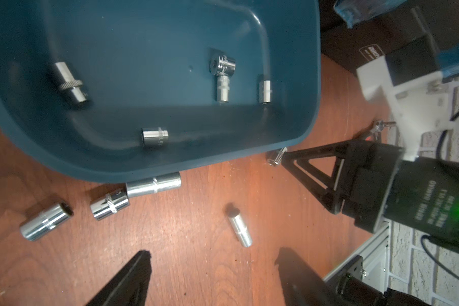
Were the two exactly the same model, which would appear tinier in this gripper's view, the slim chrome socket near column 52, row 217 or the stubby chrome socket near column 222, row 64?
The stubby chrome socket.

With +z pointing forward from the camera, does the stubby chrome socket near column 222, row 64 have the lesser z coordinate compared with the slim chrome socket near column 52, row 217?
No.

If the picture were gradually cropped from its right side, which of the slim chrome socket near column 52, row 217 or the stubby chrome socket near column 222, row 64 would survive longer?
The slim chrome socket.

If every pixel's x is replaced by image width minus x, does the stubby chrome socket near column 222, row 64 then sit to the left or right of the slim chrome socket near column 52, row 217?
Left.

